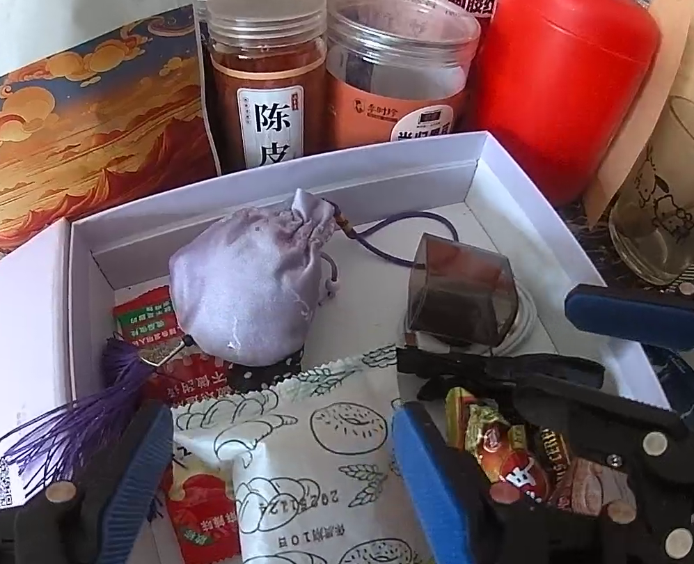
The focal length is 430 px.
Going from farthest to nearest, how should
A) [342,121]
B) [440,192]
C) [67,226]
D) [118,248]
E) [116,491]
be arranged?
1. [440,192]
2. [342,121]
3. [118,248]
4. [67,226]
5. [116,491]

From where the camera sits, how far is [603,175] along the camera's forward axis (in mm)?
251

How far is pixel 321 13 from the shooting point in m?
0.176

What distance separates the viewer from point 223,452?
12.5 cm

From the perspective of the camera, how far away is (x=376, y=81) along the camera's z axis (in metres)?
0.198

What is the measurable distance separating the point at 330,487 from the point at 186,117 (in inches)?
6.67

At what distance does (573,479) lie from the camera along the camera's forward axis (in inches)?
5.49

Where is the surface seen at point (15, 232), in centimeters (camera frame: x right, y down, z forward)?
(-15.6, -2.5, 15.8)

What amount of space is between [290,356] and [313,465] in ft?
0.174

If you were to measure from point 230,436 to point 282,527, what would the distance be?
0.111 feet

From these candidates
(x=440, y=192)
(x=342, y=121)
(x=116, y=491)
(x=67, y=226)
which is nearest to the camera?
(x=116, y=491)

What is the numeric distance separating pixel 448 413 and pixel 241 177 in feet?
0.445

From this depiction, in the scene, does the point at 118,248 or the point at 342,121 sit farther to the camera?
the point at 342,121

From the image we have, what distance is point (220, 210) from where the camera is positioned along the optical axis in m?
0.196

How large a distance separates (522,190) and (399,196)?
6.9 cm

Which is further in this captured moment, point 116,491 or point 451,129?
point 451,129

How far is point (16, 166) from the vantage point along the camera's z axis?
135mm

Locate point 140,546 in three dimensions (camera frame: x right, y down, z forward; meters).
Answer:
(-0.074, 0.101, 0.124)

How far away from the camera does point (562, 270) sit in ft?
0.640

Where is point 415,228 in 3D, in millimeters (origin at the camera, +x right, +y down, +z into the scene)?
(40, -31, 247)

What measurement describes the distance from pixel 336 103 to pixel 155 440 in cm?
19.2

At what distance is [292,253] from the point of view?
0.159 m

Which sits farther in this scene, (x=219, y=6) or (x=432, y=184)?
(x=432, y=184)
